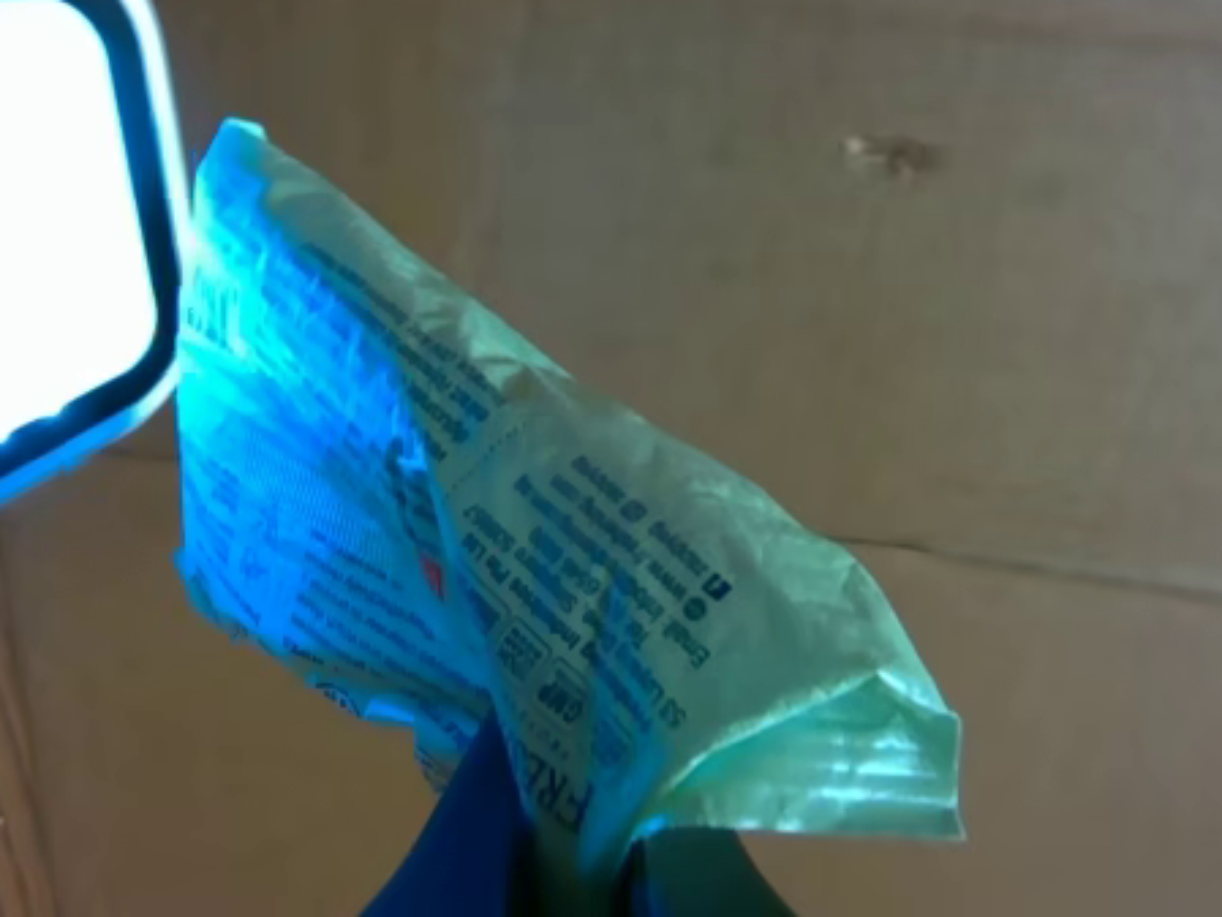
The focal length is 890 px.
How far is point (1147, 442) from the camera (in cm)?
21.4
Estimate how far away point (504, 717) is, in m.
0.080
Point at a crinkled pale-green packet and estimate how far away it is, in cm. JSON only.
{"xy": [469, 545], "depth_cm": 8.6}
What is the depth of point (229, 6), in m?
0.202
